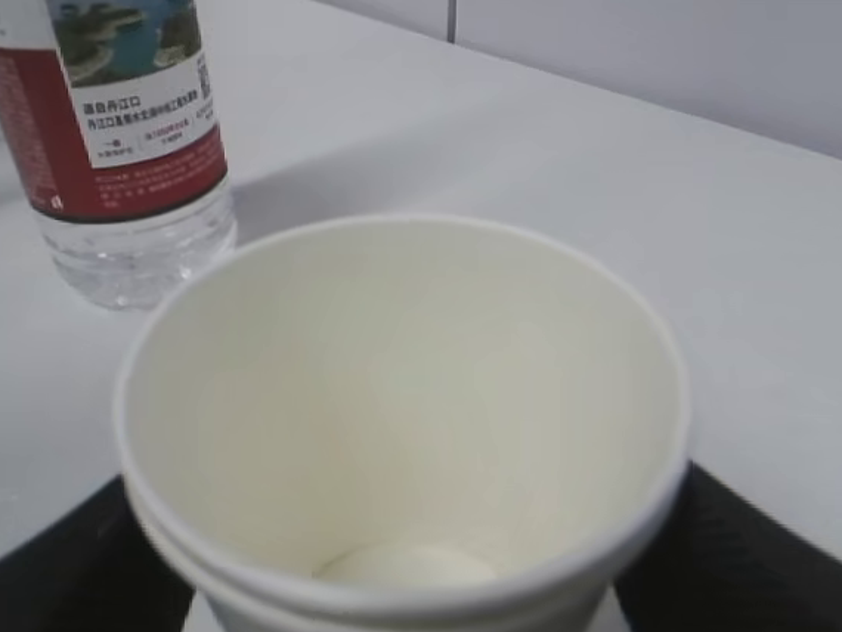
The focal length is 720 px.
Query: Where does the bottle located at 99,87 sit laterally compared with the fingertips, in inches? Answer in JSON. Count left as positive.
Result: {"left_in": 3.2}
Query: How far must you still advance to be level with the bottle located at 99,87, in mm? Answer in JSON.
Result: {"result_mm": 112}
